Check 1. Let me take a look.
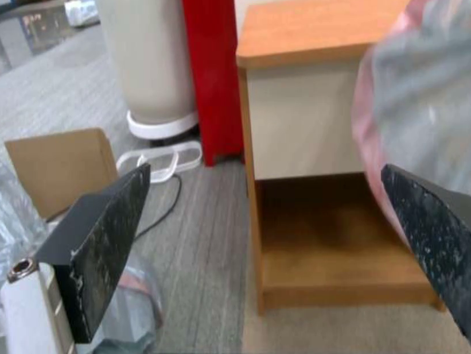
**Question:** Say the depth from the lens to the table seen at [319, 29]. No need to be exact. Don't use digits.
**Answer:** forty-three centimetres

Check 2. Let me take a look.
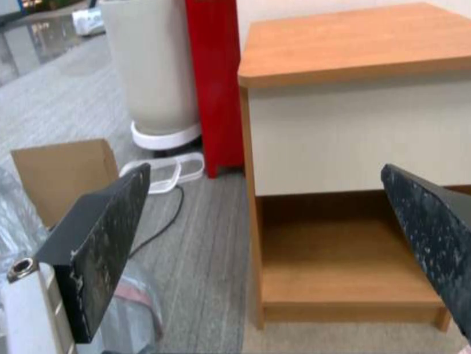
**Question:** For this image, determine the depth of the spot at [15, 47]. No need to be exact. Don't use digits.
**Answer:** three hundred fifty-three centimetres

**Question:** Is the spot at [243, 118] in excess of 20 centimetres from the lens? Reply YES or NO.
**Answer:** YES

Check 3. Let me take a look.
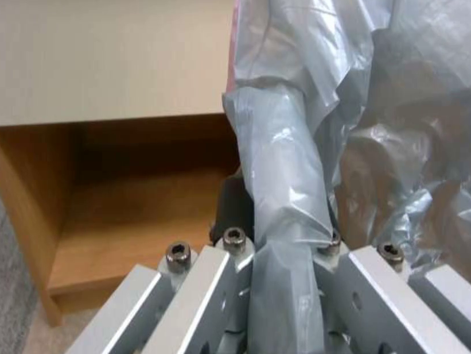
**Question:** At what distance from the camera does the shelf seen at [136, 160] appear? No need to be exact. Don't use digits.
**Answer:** sixty-four centimetres

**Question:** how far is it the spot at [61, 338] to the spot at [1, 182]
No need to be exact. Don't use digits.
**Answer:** twenty-two centimetres

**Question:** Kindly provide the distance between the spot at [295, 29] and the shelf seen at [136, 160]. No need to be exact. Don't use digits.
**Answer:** fifty-eight centimetres

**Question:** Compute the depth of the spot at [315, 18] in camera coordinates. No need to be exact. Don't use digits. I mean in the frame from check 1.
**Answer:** forty-nine centimetres

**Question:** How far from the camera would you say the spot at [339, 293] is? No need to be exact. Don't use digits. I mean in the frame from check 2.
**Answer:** fifty-nine centimetres

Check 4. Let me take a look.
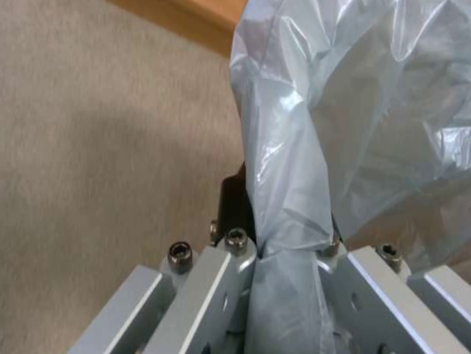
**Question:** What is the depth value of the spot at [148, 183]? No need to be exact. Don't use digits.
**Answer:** thirty-six centimetres

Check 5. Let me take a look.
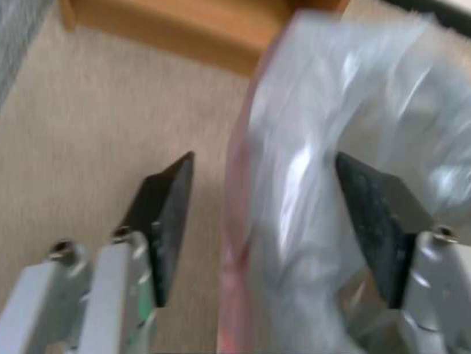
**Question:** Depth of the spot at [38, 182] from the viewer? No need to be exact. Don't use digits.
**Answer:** thirty-four centimetres

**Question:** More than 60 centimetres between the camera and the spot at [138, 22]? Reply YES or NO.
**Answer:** NO

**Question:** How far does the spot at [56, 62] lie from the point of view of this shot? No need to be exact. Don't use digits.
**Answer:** forty-one centimetres

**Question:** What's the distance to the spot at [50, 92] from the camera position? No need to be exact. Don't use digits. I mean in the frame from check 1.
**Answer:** one hundred eighty-nine centimetres

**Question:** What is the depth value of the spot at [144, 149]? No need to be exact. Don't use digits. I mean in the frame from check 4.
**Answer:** thirty-seven centimetres

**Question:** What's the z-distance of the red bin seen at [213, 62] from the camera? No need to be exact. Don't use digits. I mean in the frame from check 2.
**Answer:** eighty-nine centimetres

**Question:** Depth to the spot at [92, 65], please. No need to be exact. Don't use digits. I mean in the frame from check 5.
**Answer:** forty-two centimetres

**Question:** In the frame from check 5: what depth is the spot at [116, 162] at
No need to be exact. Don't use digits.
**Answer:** thirty-eight centimetres

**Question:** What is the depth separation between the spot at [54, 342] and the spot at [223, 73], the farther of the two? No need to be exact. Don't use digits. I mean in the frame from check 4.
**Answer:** eighteen centimetres

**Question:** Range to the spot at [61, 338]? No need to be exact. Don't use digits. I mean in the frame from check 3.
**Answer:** forty-four centimetres

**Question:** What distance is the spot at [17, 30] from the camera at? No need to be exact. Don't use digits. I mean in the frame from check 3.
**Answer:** twenty-six centimetres

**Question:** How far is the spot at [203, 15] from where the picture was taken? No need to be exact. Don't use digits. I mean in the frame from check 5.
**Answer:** forty-three centimetres

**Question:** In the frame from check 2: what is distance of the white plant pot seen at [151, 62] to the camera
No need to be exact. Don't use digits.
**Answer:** ninety-nine centimetres

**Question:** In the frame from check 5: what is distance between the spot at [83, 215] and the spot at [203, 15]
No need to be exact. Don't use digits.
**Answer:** twenty-seven centimetres

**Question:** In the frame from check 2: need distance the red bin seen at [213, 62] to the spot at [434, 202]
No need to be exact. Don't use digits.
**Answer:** eighty-six centimetres

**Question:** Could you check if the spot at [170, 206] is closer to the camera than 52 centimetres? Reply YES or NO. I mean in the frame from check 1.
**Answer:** NO

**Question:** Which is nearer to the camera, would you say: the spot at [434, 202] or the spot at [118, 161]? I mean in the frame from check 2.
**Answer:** the spot at [434, 202]

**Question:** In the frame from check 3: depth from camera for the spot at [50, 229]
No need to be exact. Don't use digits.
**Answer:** forty-four centimetres

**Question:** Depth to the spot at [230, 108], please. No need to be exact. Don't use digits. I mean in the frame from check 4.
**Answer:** forty-four centimetres

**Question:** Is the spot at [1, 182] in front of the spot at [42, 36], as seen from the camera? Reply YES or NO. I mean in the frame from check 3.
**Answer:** NO

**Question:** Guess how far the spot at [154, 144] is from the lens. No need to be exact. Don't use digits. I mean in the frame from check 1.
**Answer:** one hundred eighteen centimetres

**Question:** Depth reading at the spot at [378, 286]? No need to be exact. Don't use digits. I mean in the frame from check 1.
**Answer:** fifty-seven centimetres

